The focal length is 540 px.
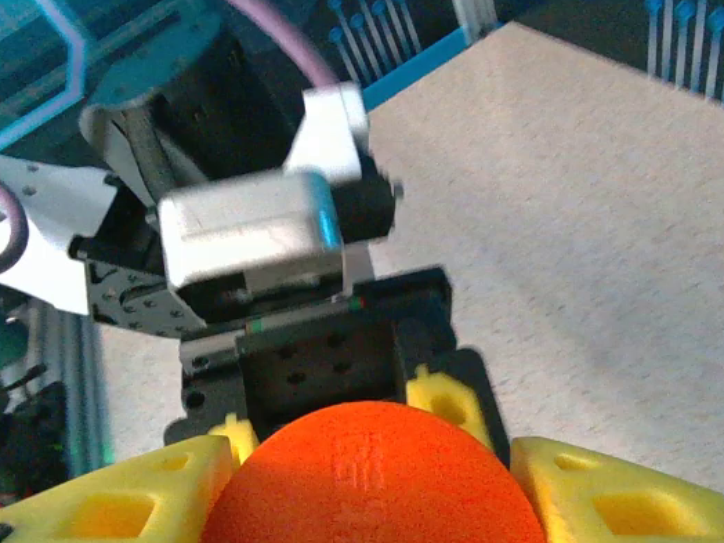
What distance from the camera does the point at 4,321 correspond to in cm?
70.2

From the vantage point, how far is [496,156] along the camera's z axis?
23.89 inches

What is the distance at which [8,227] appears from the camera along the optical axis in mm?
245

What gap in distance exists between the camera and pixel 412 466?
77 mm

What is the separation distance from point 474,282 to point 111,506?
0.460m

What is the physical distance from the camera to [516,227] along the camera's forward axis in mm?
533

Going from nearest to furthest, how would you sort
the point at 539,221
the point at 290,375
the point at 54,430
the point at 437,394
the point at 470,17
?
1. the point at 437,394
2. the point at 290,375
3. the point at 539,221
4. the point at 54,430
5. the point at 470,17

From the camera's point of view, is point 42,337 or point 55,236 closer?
point 55,236

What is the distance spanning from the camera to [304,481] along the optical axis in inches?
2.99

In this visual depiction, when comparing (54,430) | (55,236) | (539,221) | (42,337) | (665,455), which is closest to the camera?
(55,236)

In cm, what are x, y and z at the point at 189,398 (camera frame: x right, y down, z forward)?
(-5.0, 3.7, 15.9)

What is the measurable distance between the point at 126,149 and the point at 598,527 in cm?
18.2

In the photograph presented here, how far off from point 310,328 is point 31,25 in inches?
25.53

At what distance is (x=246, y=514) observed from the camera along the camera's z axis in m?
0.073

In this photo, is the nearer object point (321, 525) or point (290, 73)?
point (321, 525)

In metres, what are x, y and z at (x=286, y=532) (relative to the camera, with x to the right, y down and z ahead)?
(-0.010, 0.035, 0.072)

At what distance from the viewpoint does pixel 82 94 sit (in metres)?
0.673

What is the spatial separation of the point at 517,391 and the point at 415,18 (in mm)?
605

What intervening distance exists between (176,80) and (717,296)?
0.419m

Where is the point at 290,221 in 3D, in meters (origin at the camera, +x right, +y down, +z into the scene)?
(-0.014, -0.010, 0.107)

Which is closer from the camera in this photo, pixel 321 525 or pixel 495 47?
pixel 321 525

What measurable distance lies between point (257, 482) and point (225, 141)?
147 millimetres

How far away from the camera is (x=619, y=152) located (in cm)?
54.0
